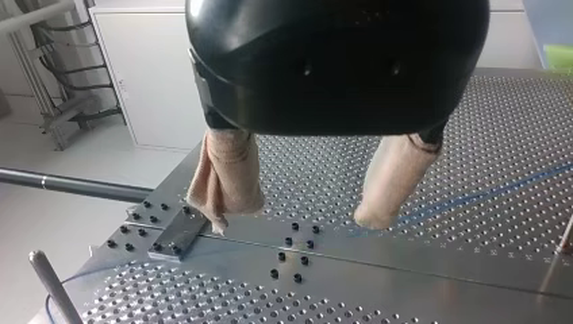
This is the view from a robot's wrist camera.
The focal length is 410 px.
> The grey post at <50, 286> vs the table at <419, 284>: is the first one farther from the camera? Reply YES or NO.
NO
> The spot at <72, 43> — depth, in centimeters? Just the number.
214.4
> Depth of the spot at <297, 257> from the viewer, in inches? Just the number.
20.9
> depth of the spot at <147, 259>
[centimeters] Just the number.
54.7
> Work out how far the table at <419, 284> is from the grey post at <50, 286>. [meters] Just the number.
0.381
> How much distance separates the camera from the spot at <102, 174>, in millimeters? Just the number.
1959
